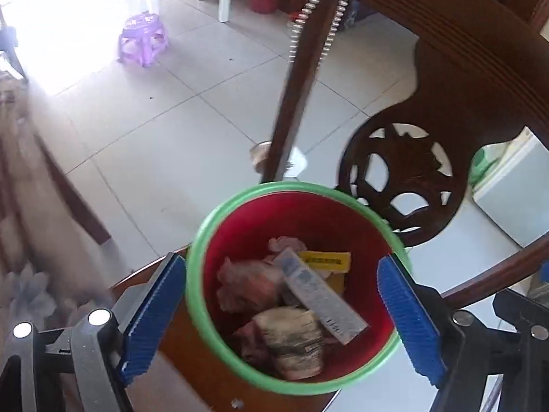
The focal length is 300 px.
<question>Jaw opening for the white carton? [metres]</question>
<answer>about 0.039 m</answer>
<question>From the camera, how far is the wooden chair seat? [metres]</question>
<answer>about 0.394 m</answer>
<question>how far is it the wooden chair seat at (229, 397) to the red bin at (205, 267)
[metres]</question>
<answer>about 0.291 m</answer>
